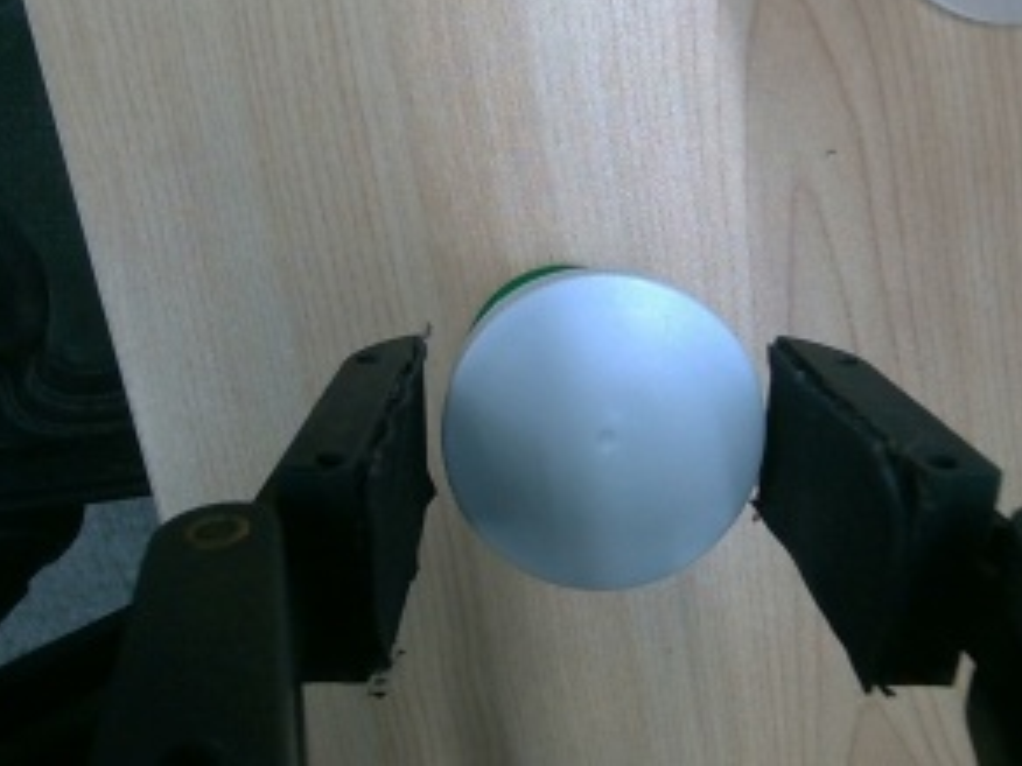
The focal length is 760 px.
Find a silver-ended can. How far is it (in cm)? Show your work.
Position in the image: (600, 431)
Edge pixels: (442, 421), (763, 440)
Size in pixels = sqrt((763 - 442)^2 + (440 - 421)^2) = 322 px
Actual size: about 3.7 cm
Distance from the camera = focal length * actual size / size in pixels = 760 * 3.7 / 322 = 8.7 cm
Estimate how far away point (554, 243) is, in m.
0.145
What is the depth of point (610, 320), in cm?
8.4
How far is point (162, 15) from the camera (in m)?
0.137
